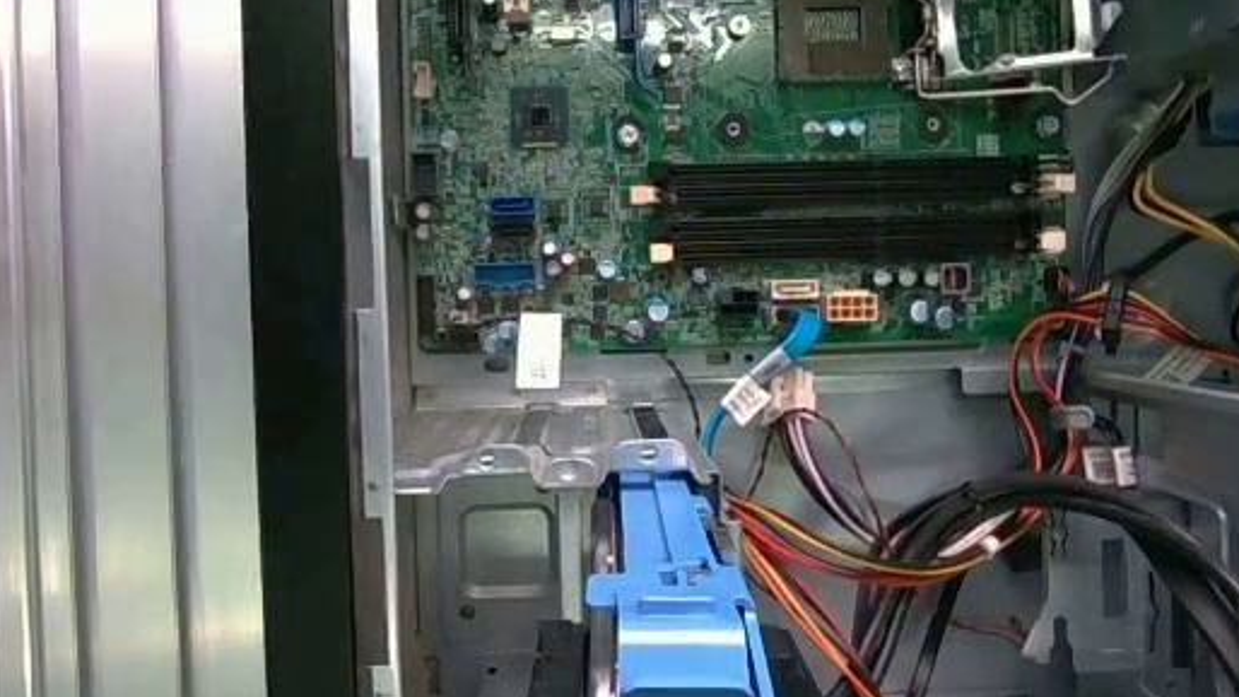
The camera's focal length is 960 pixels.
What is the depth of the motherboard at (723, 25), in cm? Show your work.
Real size ≈ 24.4 cm
Endpoints: (409, 28), (1075, 23)
Size in the image = sqrt((1075 - 409)^2 + (28 - 23)^2) = 666 px
Distance = focal length * real size / size in the image = 960 * 24.4 / 666 = 35.2 cm
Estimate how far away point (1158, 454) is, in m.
0.30
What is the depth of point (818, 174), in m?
0.35
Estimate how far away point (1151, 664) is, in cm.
31.4
